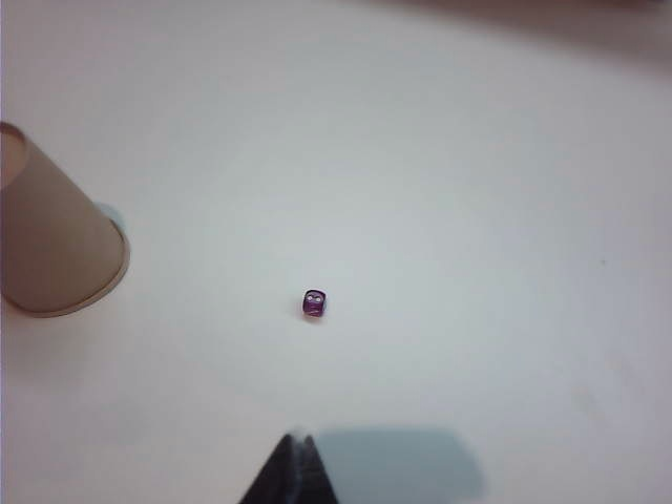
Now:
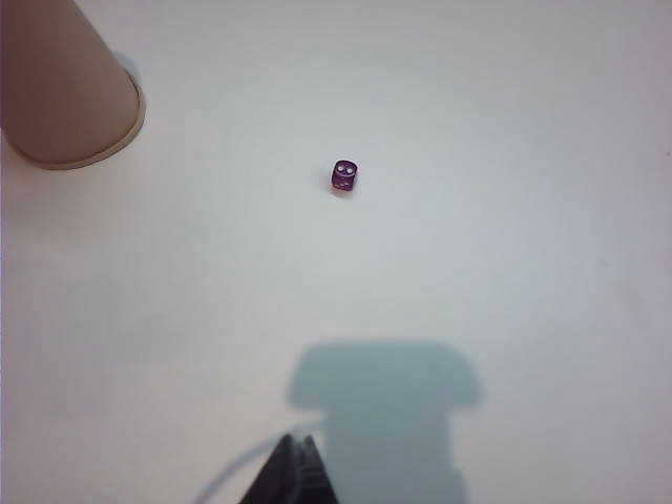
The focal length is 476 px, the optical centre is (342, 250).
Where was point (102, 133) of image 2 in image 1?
[89, 282]
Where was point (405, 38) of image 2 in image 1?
[362, 174]
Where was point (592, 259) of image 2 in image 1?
[548, 366]
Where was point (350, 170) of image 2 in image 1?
[319, 299]
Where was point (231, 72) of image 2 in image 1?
[208, 215]
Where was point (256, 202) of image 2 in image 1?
[233, 333]
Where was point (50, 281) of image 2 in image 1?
[37, 429]
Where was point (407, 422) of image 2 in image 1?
out of view
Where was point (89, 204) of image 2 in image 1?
[75, 348]
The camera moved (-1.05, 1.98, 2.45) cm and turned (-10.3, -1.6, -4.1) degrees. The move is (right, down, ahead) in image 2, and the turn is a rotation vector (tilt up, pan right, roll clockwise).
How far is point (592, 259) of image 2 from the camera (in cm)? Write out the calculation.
In image 1: (548, 366)
Lens distortion: small
Without the rotation = (548, 366) rotated by (10.3, 1.6, 4.1) degrees = (552, 294)
Shift in x = 552 - 592 = -40 px
Pixels from centre = 552 - 342 = 210 px
Depth = (focal length · move right - pixels from centre · move ahead) / shift = (476 · (-1.05) - 210 · 2.45) / (-40) = (-499.8 - 514.5) / (-40) = -1014.3 / (-40) = 25.4 cm
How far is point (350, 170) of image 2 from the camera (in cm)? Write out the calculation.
In image 1: (319, 299)
Lens distortion: small
Without the rotation = (319, 299) rotated by (10.3, 1.6, 4.1) degrees = (332, 212)
Shift in y = 212 - 170 = 42 px
Pixels from centre = 212 - 250 = -38 px
Depth = (focal length · move down - pixels from centre · move ahead) / shift = (476 · 1.98 - (-38) · 2.45) / 42 = (942.48 - (-93.1)) / 42 = 1035.58 / 42 = 24.7 cm
